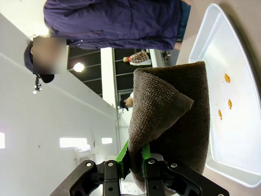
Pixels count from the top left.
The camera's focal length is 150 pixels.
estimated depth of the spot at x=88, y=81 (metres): 5.88
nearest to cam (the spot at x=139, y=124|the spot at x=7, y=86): spot at x=139, y=124
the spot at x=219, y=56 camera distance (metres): 0.29
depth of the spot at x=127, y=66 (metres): 6.34
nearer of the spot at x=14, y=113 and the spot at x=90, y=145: spot at x=14, y=113
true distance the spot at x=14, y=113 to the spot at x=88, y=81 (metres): 4.48
